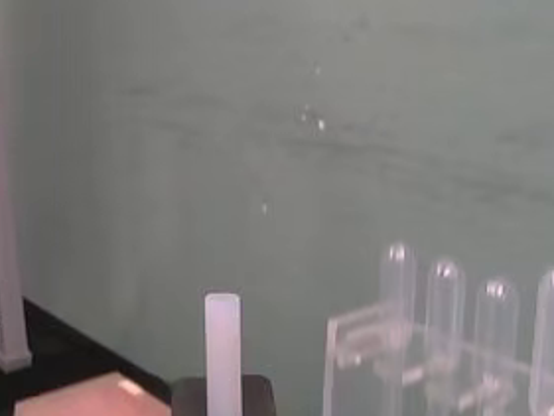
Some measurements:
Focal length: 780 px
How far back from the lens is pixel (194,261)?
Roughly 105.7 centimeters.
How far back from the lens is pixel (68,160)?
Roughly 125.8 centimeters.
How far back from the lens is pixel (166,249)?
Roughly 109.7 centimeters.
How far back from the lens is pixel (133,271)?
Roughly 116.7 centimeters.
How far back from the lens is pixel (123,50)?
Roughly 110.4 centimeters.
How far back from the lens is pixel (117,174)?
Roughly 116.2 centimeters.
